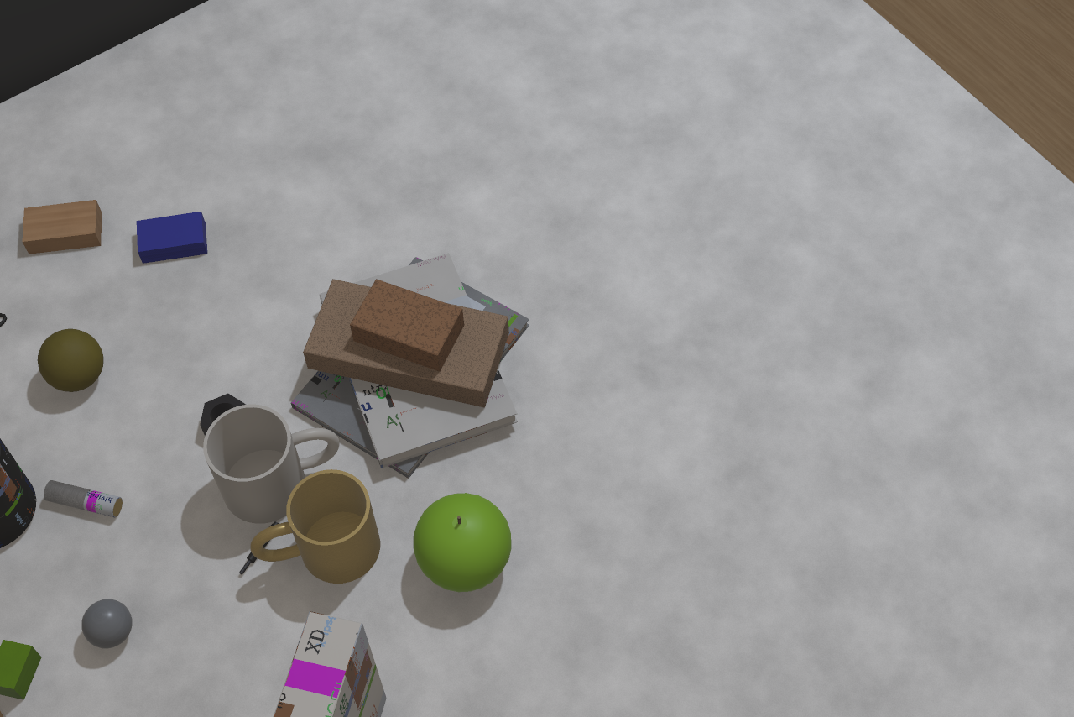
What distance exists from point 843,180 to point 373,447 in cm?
53.6

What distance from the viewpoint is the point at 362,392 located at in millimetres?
1328

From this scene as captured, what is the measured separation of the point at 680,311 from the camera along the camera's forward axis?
1.398 metres

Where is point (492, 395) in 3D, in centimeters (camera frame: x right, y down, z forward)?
(-3.9, 3.2, 132.4)

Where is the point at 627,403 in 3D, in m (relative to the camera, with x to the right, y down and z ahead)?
(0.081, 0.040, 1.348)

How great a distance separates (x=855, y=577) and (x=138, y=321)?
690 mm

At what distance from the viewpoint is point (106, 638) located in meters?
1.210

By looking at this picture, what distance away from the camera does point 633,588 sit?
125.5 centimetres

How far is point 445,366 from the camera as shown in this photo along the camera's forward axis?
1.306 metres

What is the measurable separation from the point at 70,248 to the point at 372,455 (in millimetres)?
381

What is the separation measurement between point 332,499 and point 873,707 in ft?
1.559

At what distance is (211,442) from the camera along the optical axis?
125.7 cm

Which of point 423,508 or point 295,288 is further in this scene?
point 295,288

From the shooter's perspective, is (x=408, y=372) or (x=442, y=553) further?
(x=408, y=372)

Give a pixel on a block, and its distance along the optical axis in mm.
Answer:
(171, 237), 1430 mm

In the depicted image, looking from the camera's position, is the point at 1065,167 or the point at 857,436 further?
the point at 1065,167

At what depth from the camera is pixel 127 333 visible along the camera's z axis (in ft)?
4.583

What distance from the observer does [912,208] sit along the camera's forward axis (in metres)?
1.454
